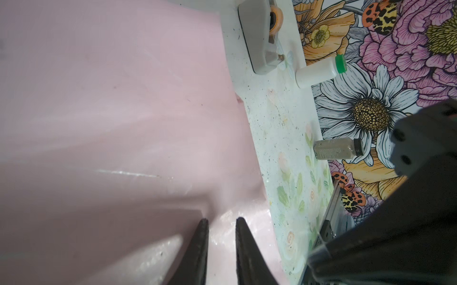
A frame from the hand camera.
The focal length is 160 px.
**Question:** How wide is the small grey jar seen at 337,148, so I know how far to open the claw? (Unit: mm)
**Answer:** 54 mm.

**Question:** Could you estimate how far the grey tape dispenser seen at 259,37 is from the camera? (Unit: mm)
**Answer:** 273 mm.

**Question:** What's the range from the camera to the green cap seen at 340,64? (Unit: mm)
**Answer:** 376 mm.

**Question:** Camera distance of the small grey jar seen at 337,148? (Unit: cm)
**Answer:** 42.7 cm.

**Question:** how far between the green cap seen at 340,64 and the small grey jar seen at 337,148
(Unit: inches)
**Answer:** 7.7 in.

